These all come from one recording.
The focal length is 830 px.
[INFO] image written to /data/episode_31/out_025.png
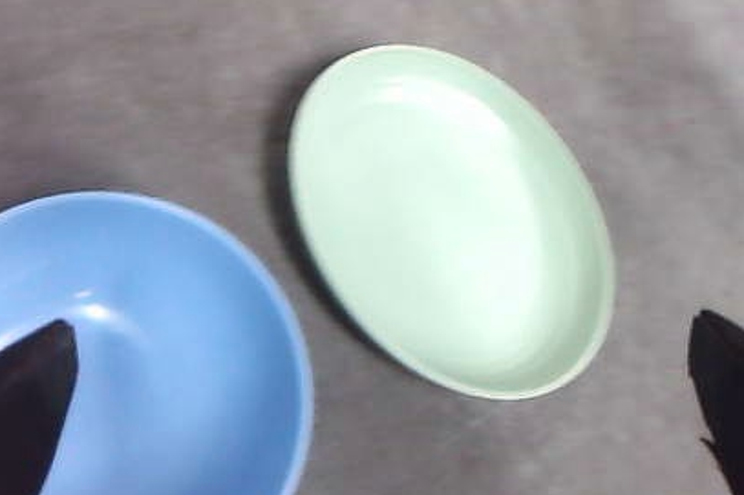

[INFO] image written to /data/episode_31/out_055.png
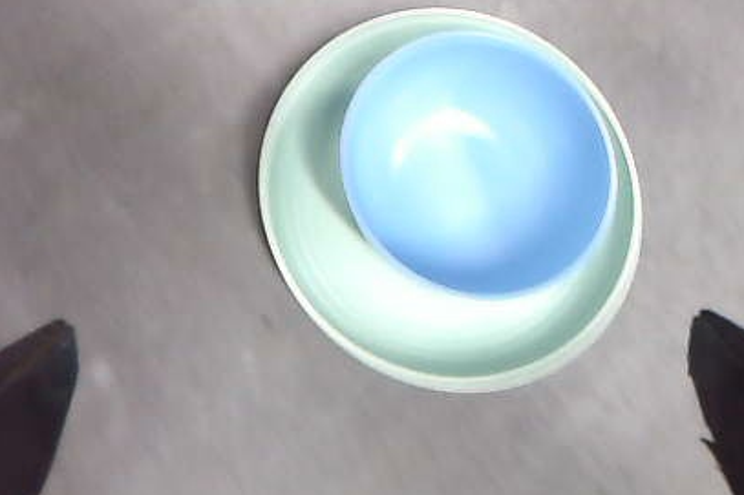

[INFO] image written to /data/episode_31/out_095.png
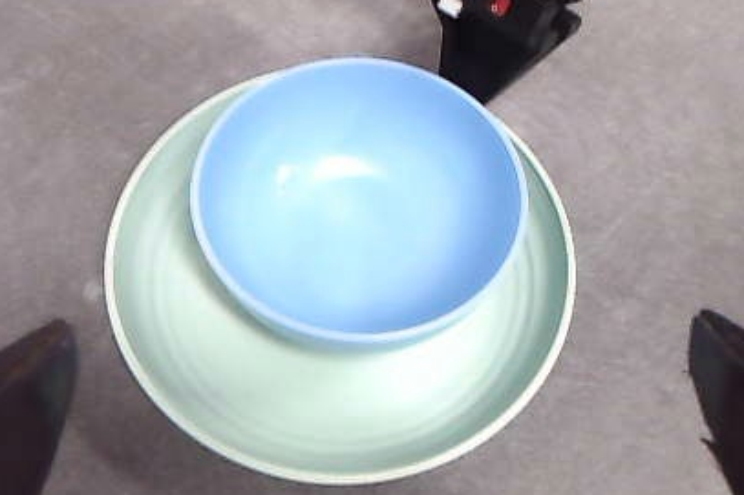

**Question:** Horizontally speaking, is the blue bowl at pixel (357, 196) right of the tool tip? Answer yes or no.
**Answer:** no

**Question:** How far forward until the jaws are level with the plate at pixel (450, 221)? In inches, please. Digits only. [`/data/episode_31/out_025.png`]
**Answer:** 12.0

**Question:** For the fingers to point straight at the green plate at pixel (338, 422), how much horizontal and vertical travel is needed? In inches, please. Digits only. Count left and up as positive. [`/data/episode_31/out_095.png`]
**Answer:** (0.7, -5.3)

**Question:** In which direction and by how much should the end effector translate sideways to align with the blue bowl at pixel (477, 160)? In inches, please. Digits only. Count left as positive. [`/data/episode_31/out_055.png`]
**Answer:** -2.0

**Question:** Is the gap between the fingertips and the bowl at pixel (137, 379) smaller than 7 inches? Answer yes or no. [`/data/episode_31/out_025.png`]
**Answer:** no

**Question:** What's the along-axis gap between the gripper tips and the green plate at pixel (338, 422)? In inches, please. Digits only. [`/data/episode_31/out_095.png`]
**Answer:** 5.7

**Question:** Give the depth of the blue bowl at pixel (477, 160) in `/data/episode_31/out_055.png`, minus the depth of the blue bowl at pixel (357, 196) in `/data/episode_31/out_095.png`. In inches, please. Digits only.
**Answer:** 3.1

